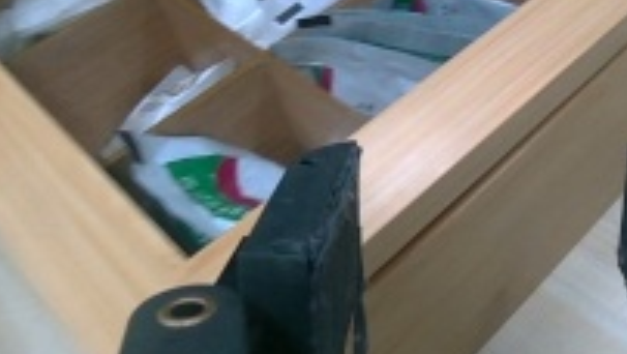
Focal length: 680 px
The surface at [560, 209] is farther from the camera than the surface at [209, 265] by 0.073 m.
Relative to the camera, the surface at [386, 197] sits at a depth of 0.138 m.
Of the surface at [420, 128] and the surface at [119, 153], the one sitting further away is the surface at [119, 153].
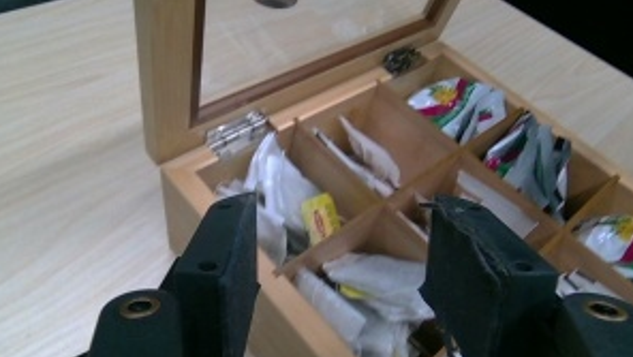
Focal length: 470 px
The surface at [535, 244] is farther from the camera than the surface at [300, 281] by 0.042 m.
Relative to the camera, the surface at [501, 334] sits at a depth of 0.074 m.
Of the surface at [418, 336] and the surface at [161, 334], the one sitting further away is the surface at [418, 336].
